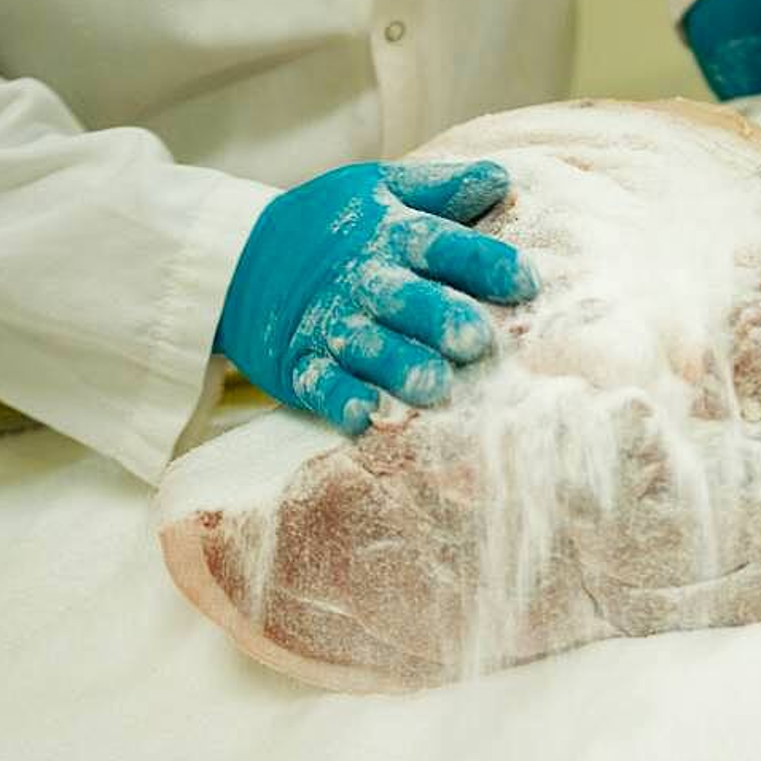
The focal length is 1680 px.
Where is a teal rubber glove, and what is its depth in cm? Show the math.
Location: (370, 287)
Opposite edges: (236, 363), (507, 191)
Span in pixels = √((507 − 236)² + (363 − 191)²) = 321 px
Physical span ≈ 17.1 cm
Distance = focal length × physical span ÷ span in pixels = 1680 × 17.1 ÷ 321 = 89.5 cm
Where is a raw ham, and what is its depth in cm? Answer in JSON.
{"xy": [615, 414], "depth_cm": 81.6}
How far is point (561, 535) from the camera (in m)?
0.821
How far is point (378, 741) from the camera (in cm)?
82.8
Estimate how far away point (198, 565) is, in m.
0.844
